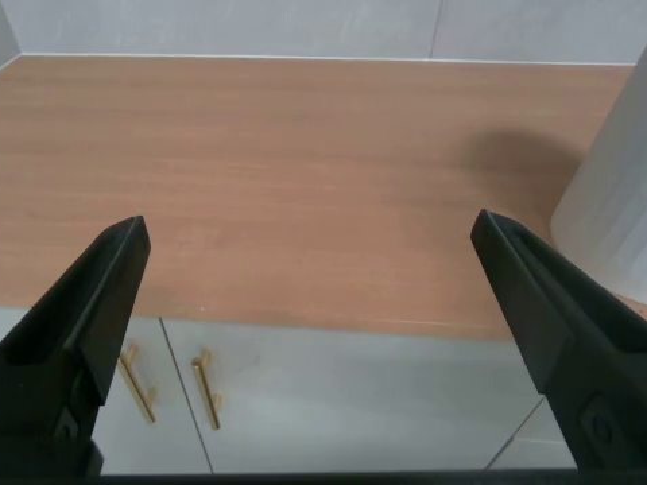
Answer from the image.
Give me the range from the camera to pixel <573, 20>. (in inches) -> 31 in.
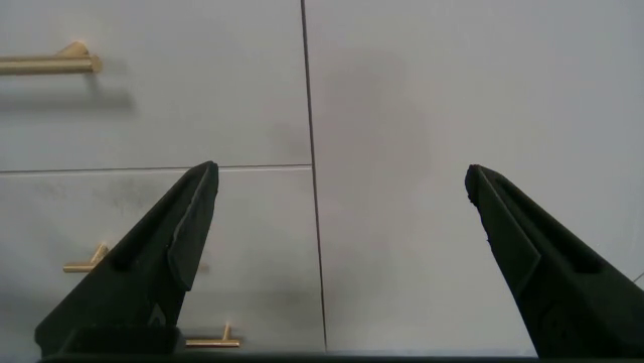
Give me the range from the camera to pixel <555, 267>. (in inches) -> 3 in.
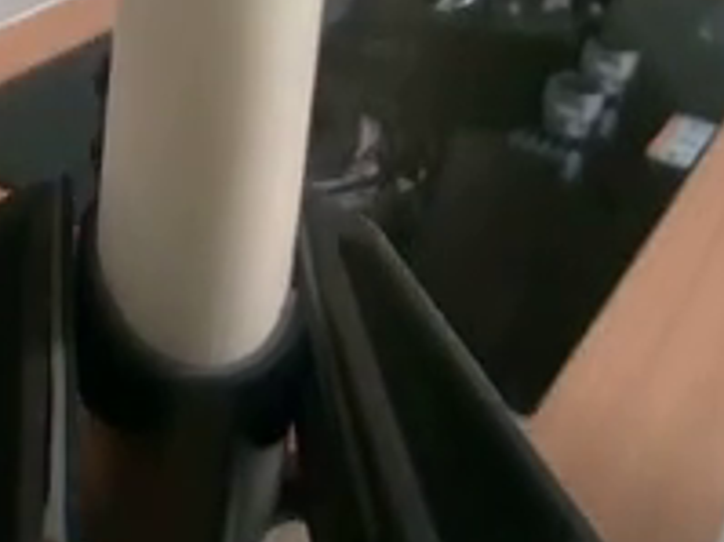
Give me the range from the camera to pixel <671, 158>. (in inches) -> 36 in.
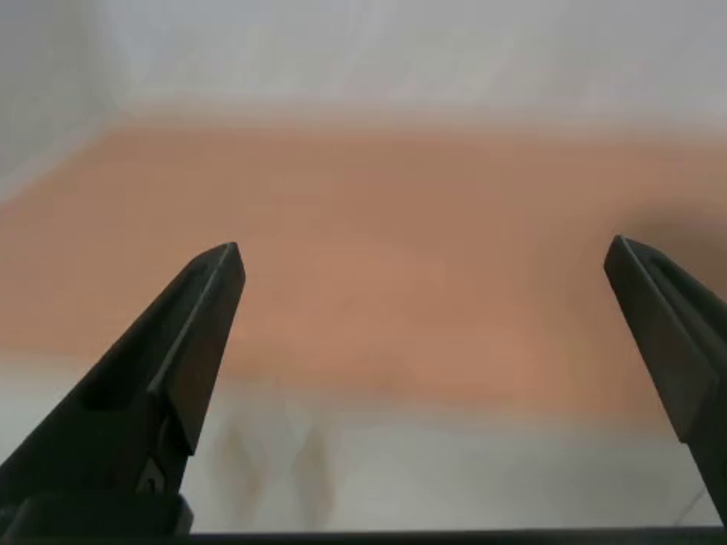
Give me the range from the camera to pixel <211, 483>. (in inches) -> 23 in.
